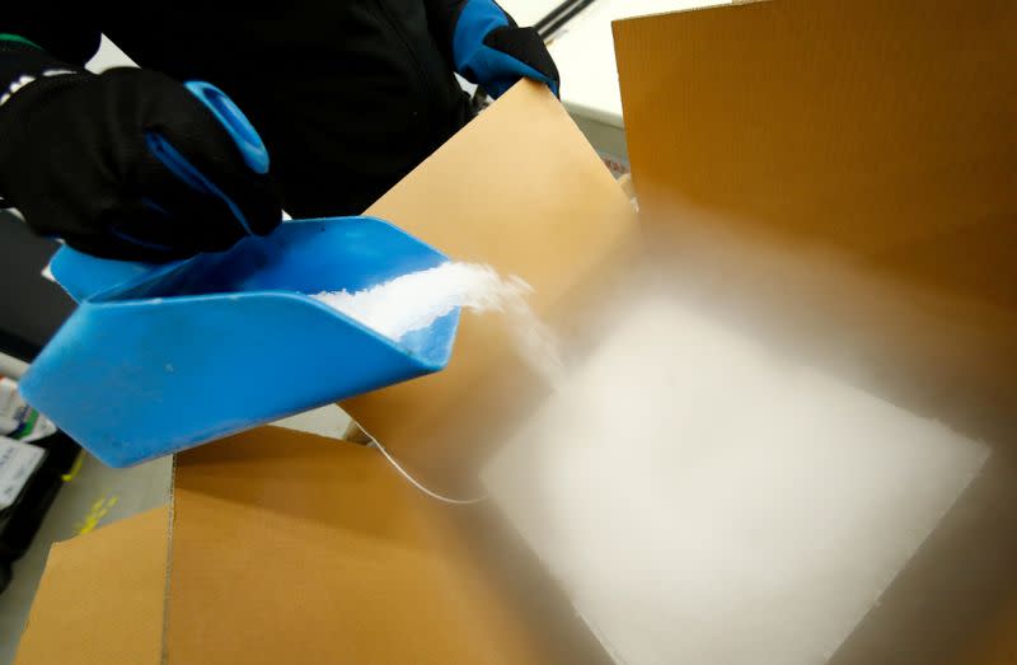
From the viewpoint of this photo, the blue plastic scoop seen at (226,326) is 37cm away.
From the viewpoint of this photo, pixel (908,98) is 46cm away.
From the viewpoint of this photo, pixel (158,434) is 41cm away.
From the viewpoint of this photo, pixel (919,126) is 47cm away.
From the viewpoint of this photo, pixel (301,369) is 39cm away.
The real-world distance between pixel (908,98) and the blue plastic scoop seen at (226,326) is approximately 50cm.
